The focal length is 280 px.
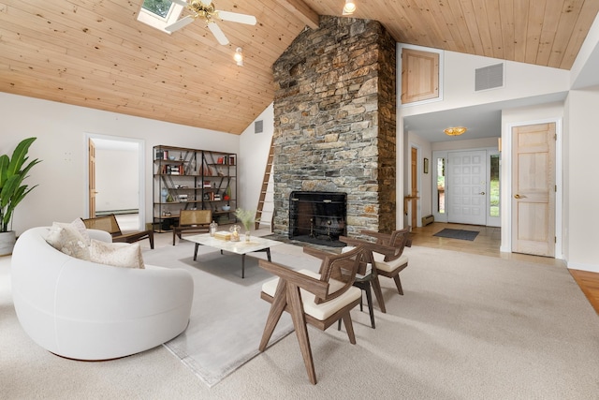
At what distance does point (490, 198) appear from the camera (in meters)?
7.39

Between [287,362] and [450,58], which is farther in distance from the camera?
[450,58]

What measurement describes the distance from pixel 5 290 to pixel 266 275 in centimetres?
269

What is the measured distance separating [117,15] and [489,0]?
4.76 m

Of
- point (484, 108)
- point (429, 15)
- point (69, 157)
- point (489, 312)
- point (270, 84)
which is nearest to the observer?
point (489, 312)

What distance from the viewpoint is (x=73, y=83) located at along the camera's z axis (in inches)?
191

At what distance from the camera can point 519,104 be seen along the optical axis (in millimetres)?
4289

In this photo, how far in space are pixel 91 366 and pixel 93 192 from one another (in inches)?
202

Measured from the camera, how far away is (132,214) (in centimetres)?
1041

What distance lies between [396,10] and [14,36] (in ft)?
17.2

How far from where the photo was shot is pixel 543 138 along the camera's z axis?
4.30 meters

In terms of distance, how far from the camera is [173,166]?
22.2 ft

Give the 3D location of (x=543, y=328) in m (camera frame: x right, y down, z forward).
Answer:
(1.92, 1.01, 2.22)

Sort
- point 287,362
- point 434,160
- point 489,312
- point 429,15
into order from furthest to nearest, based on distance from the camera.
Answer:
point 434,160 → point 429,15 → point 489,312 → point 287,362

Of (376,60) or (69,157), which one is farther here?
(69,157)

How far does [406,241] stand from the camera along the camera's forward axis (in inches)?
105

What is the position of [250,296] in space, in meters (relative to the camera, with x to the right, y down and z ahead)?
(-0.49, 0.97, 2.82)

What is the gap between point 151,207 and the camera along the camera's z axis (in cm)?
660

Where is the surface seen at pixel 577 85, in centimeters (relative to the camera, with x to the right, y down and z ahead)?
(350, -143, 353)

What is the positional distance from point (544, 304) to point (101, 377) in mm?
3592

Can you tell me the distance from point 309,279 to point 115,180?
1093cm

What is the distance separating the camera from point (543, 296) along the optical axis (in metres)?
2.83

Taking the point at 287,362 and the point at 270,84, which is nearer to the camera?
the point at 287,362
